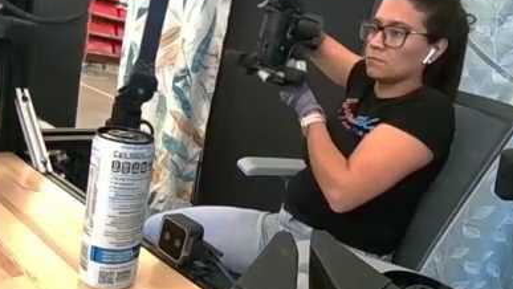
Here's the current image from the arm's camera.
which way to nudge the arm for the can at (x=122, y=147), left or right Left
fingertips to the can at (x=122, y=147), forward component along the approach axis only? ~11.1 in
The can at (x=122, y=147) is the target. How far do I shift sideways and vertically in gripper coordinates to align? 5.4 in to the left, 2.0 in down
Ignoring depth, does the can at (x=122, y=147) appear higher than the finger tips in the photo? Yes
